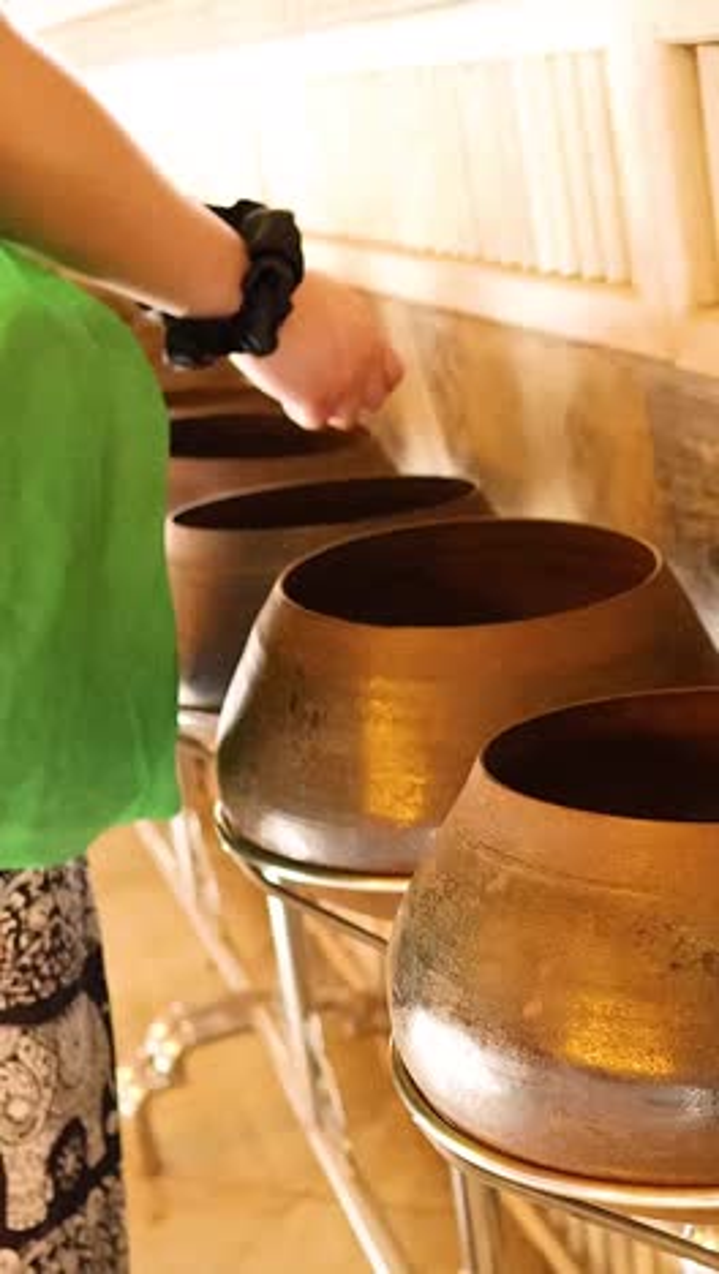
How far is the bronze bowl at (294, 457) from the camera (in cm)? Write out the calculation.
Endpoints: (168, 489), (386, 453)
Actual size ≈ 14.2 cm
Size in pixels = √((386 - 168)² + (489 - 453)²) = 221 px
Focal length ≈ 2110 px
Distance from the camera = focal length × actual size / size in pixels = 2110 × 14.2 / 221 = 135.6 cm
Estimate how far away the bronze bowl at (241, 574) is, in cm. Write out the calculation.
Endpoints: (180, 704), (475, 484)
Actual size ≈ 19.6 cm
Size in pixels = √((475 - 180)² + (704 - 484)²) = 368 px
Distance from the camera = focal length × actual size / size in pixels = 2110 × 19.6 / 368 = 112.4 cm
